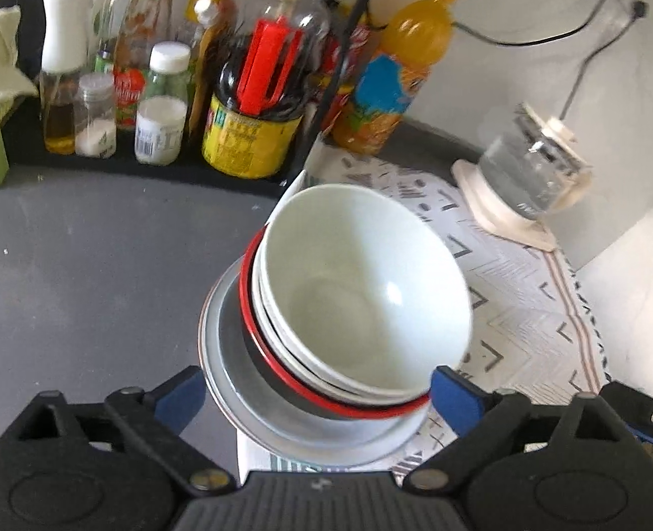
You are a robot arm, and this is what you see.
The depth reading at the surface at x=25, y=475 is 4.5 cm.
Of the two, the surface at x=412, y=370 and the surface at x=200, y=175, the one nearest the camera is the surface at x=412, y=370.
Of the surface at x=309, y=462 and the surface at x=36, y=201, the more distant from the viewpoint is the surface at x=36, y=201.
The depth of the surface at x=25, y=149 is 31.2 cm.
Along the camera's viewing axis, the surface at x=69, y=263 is 28.7 cm out.
